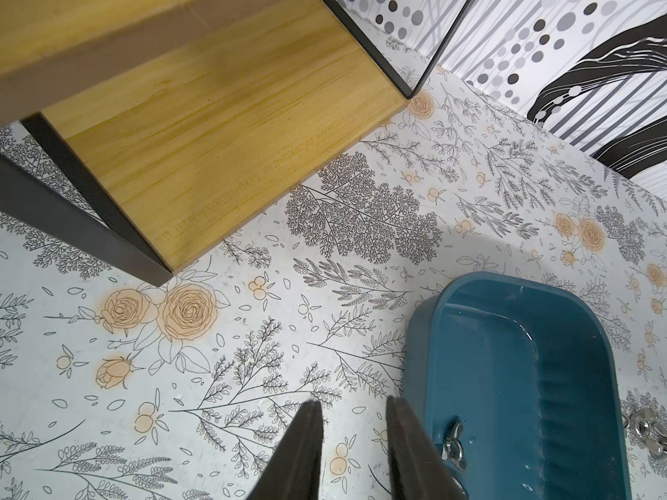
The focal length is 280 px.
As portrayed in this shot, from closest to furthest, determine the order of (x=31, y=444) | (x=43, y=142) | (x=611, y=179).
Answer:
1. (x=31, y=444)
2. (x=43, y=142)
3. (x=611, y=179)

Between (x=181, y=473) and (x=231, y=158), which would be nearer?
(x=181, y=473)

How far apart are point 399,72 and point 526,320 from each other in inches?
11.16

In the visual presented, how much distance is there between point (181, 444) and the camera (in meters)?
0.20

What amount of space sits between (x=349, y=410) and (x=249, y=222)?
6.46 inches

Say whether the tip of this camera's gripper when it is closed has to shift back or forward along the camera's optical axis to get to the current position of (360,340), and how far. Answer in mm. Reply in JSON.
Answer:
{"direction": "forward", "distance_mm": 141}

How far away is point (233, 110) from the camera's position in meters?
0.25

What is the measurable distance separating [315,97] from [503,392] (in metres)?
0.31

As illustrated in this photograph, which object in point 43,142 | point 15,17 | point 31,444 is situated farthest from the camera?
point 43,142

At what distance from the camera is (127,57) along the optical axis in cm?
8.2

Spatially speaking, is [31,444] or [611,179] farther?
[611,179]

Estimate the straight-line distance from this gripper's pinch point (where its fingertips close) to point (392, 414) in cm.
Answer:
1.8

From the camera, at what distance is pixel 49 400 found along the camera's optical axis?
186 mm

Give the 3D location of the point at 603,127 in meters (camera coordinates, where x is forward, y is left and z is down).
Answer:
(0.340, -0.344, -0.146)

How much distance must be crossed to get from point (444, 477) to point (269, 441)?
182 millimetres

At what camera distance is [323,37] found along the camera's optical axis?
0.949 feet

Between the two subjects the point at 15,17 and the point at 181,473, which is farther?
the point at 181,473

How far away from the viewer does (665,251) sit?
34.4 cm

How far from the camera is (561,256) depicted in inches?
12.00

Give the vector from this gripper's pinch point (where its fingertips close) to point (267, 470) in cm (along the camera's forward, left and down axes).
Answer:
(-3.0, 2.0, -0.4)

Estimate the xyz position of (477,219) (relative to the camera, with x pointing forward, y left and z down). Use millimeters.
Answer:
(292, -154, -30)

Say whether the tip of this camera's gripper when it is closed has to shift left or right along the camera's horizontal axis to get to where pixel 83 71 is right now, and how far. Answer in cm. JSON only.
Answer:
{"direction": "left", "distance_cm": 7.0}

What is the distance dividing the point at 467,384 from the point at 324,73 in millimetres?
306

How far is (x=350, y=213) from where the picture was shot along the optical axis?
0.859 feet

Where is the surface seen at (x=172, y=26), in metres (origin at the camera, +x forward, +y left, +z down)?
(0.083, 0.046, -0.060)

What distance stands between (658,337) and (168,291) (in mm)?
516

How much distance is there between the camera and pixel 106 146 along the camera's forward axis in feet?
0.72
